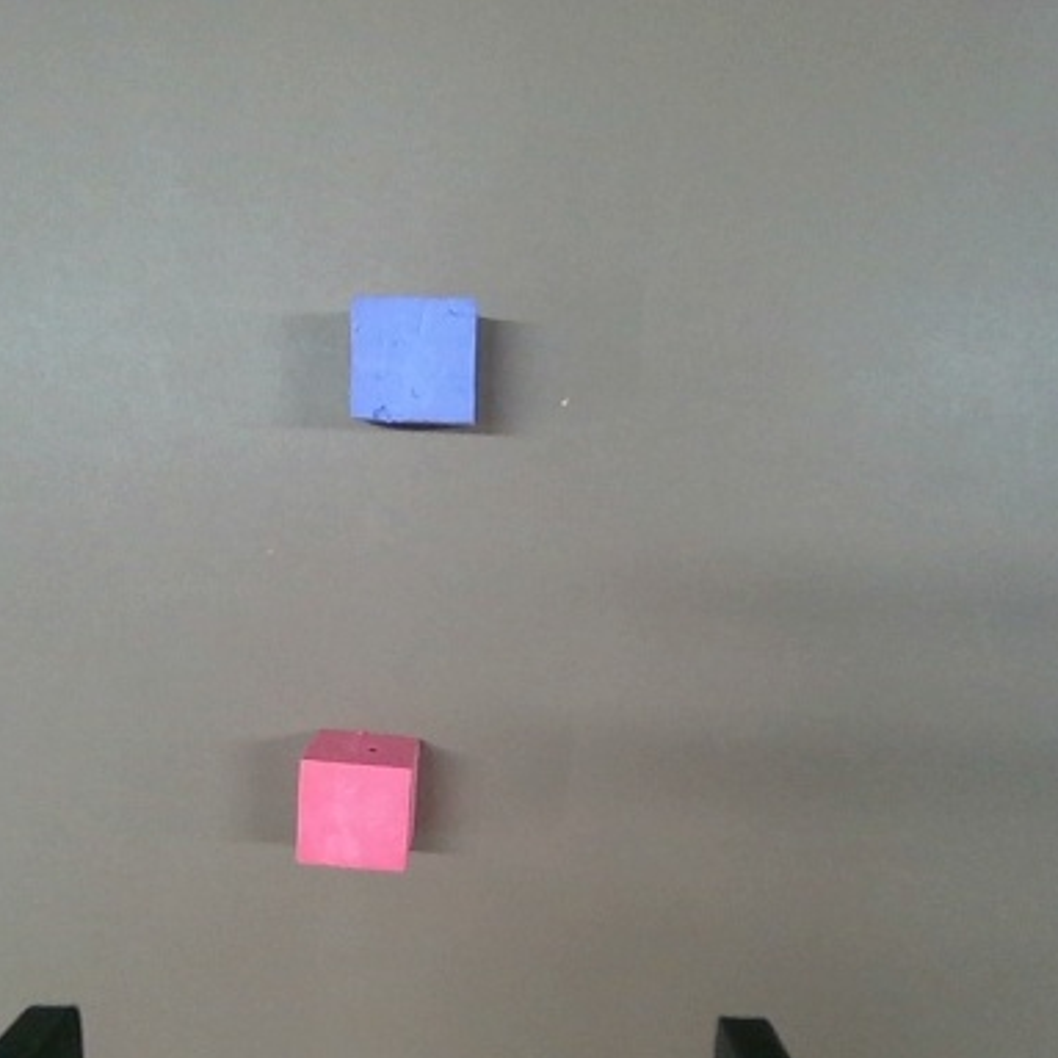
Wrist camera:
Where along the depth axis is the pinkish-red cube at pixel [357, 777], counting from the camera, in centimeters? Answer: 57.2cm
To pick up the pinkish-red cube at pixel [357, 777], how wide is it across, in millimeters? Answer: 61mm
